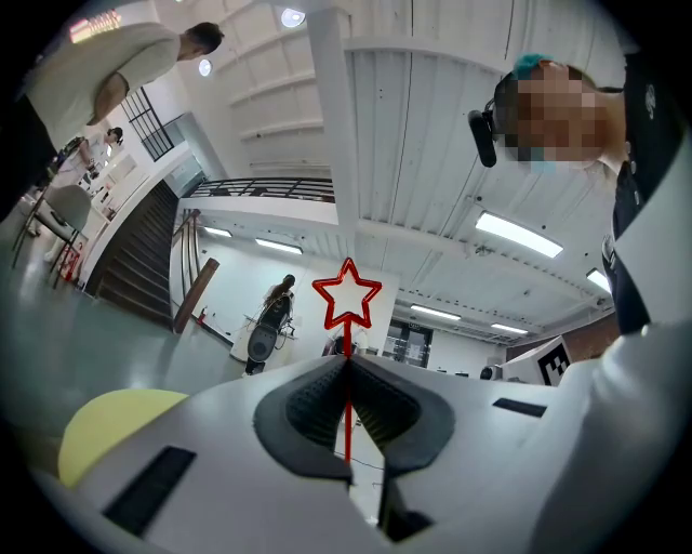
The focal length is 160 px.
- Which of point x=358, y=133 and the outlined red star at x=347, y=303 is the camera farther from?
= outlined red star at x=347, y=303
